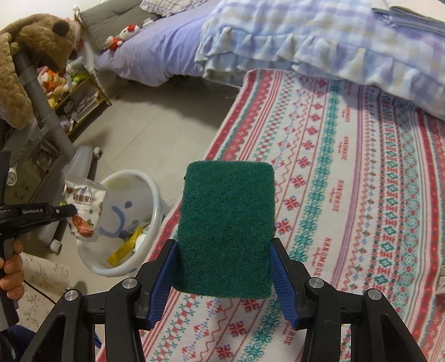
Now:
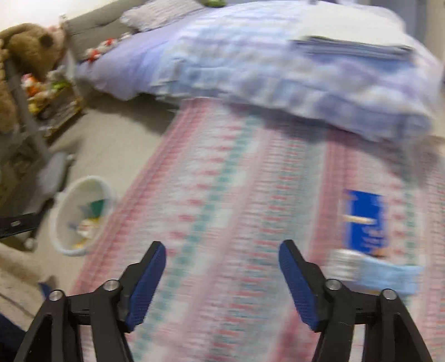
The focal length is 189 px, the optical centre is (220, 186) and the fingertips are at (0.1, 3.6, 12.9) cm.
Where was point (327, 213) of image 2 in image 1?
[437, 213]
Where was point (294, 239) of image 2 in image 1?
[409, 245]
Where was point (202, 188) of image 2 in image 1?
[297, 184]
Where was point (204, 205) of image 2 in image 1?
[305, 207]
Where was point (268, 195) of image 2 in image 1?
[378, 192]
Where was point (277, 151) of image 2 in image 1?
[374, 136]
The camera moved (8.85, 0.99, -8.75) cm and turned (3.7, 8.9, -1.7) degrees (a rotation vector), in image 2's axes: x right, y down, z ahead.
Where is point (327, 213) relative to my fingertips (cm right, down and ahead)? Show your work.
Same point in image 1: (437, 213)
Lens distortion: too large to triangulate
Depth ≈ 24.2 cm
Right of the camera ≈ 15.5 cm
Down from the camera ≈ 4.0 cm
Offset = (right, down, depth) - fingertips = (15.5, 4.0, 24.2) - (0.1, 3.6, 12.9) = (15.4, 0.4, 11.3) cm
Would closing now pinch that exact spot? no
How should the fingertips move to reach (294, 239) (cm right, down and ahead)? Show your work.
Same point in image 1: (409, 245)
Lens distortion: too large to triangulate
Depth ≈ 23.5 cm
Right of the camera ≈ 9.9 cm
Down from the camera ≈ 7.1 cm
Offset = (right, down, depth) - fingertips = (9.9, 7.1, 23.5) - (0.1, 3.6, 12.9) = (9.8, 3.5, 10.6) cm
Would closing now pinch that exact spot? no
